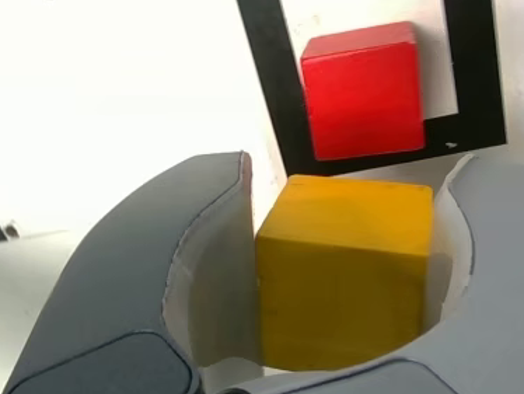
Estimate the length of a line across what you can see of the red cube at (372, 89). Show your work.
Actual size ≈ 4.0 cm
Opposite edges: (306, 98), (419, 84)
Size in pixels = √((419 − 306)² + (98 − 84)²) = 114 px
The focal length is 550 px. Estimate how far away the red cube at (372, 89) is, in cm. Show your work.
Distance from the camera = focal length × actual size ÷ size in pixels = 550 × 4.0 ÷ 114 = 19.3 cm
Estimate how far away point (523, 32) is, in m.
0.212
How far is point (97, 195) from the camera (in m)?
0.287
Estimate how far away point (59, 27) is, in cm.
24.7
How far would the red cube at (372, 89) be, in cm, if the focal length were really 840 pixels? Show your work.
Distance from the camera = focal length × actual size ÷ size in pixels = 840 × 4.0 ÷ 114 = 29.5 cm
